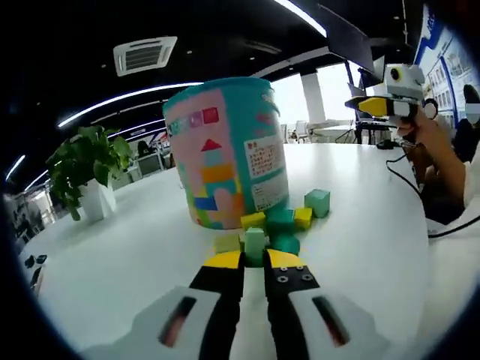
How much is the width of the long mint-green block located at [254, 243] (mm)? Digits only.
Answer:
15
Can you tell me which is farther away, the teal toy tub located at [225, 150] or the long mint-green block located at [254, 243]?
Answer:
teal toy tub
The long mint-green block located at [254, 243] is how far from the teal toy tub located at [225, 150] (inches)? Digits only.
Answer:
4.5
